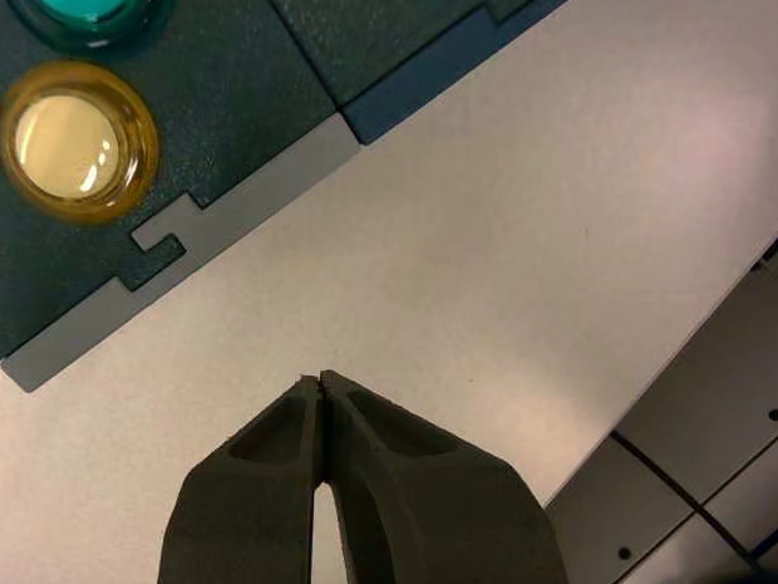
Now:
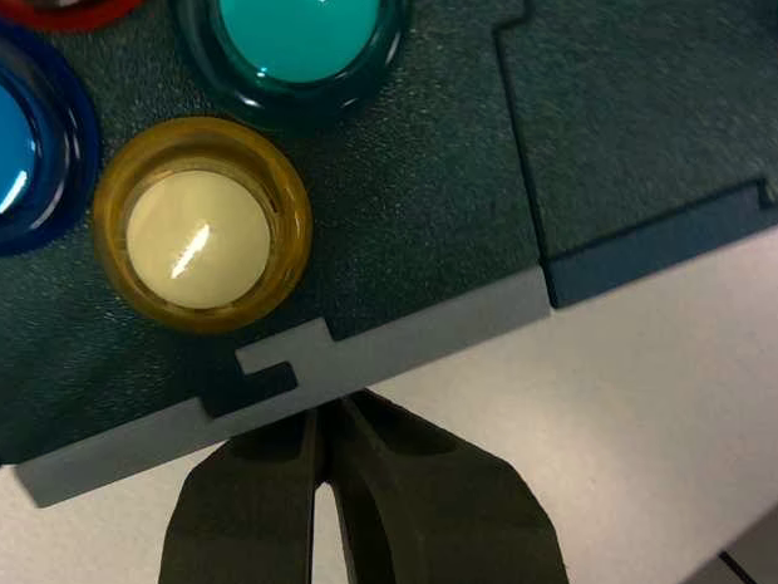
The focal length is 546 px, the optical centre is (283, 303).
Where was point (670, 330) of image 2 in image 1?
[511, 232]
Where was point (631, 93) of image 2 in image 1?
out of view
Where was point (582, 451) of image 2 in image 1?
[454, 352]
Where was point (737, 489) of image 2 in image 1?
[605, 376]
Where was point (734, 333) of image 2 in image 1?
[570, 229]
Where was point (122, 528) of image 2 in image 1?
[49, 456]
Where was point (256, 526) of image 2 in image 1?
on the gripper
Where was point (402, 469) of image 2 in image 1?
on the gripper
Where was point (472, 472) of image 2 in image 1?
on the gripper
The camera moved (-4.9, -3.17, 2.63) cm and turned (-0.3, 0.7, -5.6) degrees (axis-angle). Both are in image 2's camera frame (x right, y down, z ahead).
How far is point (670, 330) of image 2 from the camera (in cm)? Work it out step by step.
Same point in image 1: (511, 232)
Lens distortion: small
With the camera's turn undone = (511, 232) rotated by (0.3, -0.7, 5.6) degrees = (509, 252)
Parallax in x = 509 − 670 = -161 px
Pixels from centre = 509 − 283 = 226 px
Depth = (focal length × move right − pixels from centre × move ahead) / parallax = (546 × (-4.9) − 226 × 2.63) / (-161) = (-2675.4 − 594.38) / (-161) = -3269.78 / (-161) = 20.3 cm
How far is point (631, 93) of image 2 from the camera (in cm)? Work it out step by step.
Same point in image 1: out of view, so can't triangulate
Estimated depth ≈ 8.0 cm
